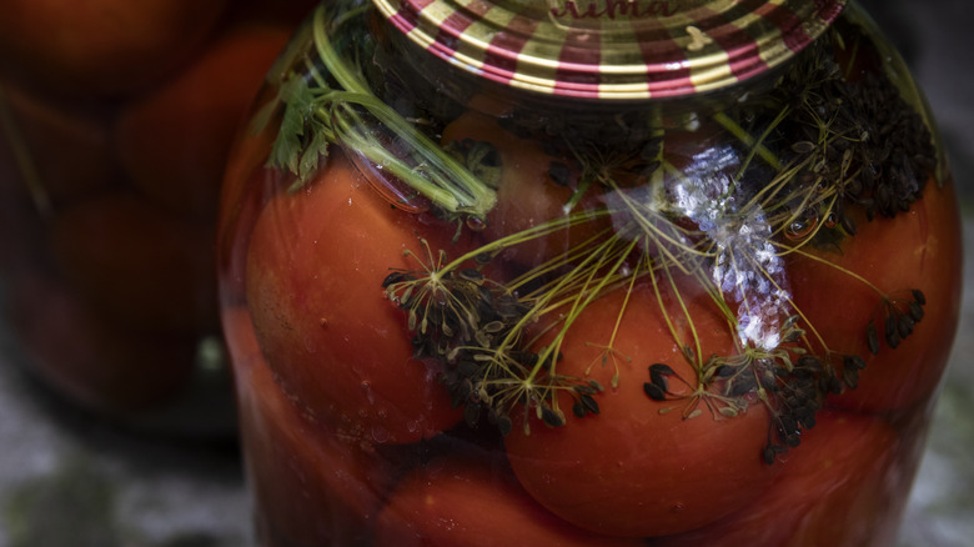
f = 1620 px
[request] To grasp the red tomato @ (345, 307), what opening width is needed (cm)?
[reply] ~5.4 centimeters
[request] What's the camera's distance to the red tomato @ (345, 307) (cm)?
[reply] ~32.2 centimeters
